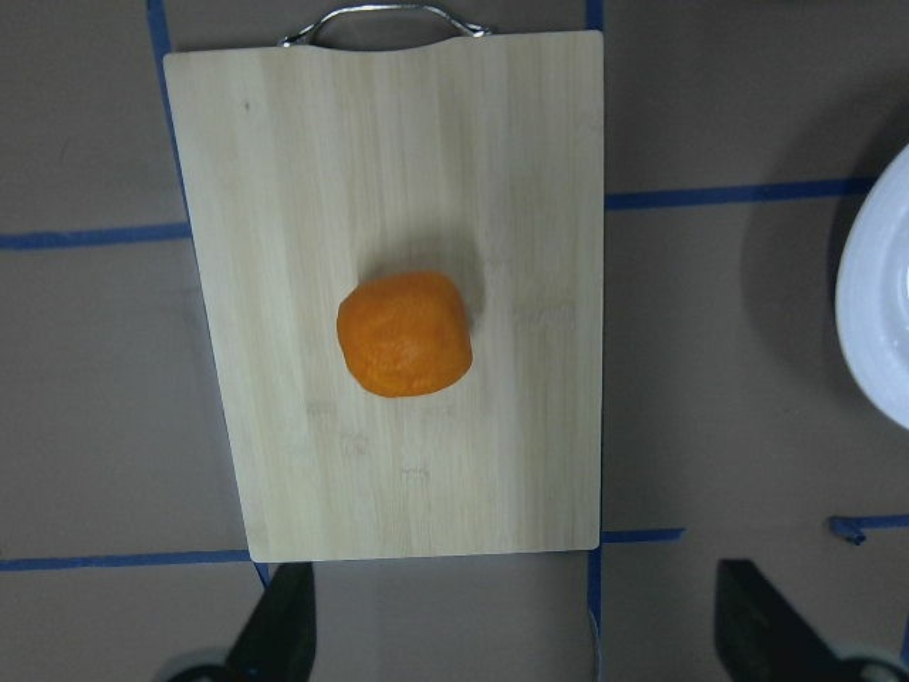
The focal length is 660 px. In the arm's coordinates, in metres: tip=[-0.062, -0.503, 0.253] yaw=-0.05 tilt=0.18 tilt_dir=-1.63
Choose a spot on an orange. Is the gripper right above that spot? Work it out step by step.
Orange: at (406, 334)
Spot straight below the gripper: (480, 314)
Error right in the image ≈ -0.039 m
Error up in the image ≈ 0.007 m (as if seen from straight overhead; perspective puts the point's pixel below the landing spot)
Image right, in the arm's axes = (cos(yaw), sin(yaw)) = (cos(-0.05), sin(-0.05)) = (0.999, -0.050)
Image up, in the arm's axes = (-sin(yaw), cos(yaw)) = (0.050, 0.999)
Move = error right × image right + error up × image up = -0.039 × (0.999, -0.050) + 0.007 × (0.050, 0.999) = (-0.039, 0.009) m
Goal = tip + move = (-0.062, -0.503) + (-0.039, 0.009) = (-0.101, -0.494) m
Length of the move = √((-0.039)² + 0.009²) = 0.040 m
Lined up (within 0.02 m)? 0.040 ≥ 0.02, so no
